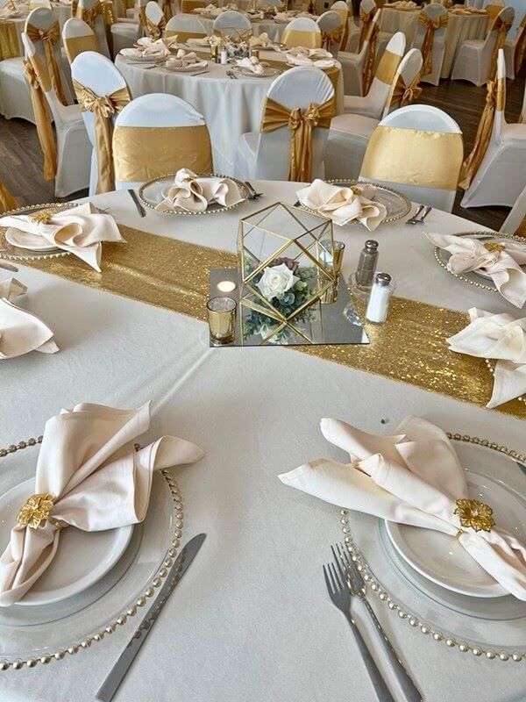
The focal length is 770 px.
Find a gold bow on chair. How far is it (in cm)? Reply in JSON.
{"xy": [42, 113], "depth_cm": 365.9}
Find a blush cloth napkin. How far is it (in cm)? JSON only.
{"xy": [344, 203], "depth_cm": 194.0}
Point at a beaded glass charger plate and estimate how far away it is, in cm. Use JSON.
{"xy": [165, 182], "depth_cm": 206.4}
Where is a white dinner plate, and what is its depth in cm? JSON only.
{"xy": [28, 240], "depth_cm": 177.3}
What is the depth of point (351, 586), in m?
1.18
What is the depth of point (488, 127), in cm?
384.8
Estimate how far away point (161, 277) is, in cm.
173.3
